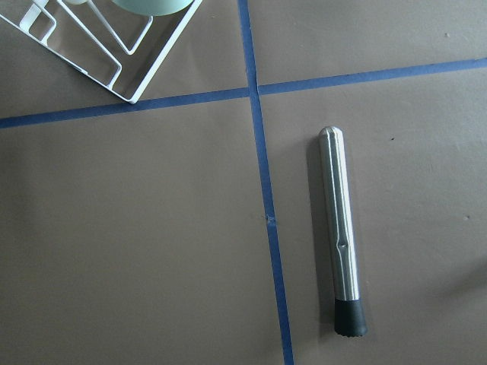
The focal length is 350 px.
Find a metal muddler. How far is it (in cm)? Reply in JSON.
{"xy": [351, 325], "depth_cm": 34.9}
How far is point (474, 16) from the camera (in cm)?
36.5
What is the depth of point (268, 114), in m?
0.362
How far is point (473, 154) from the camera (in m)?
0.369
